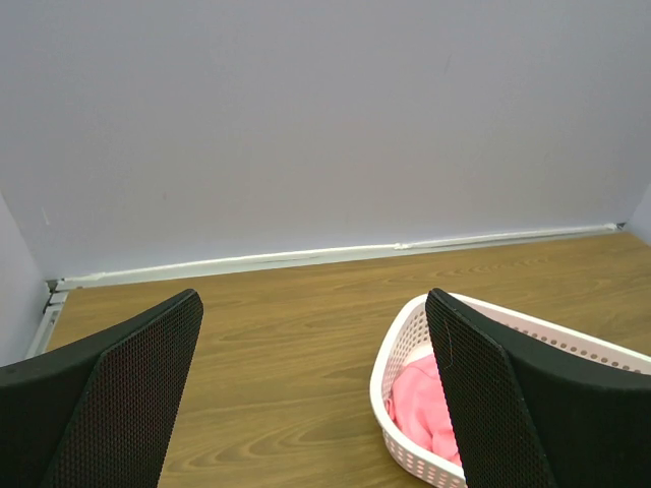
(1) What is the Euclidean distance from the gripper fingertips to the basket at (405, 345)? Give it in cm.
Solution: about 39.3 cm
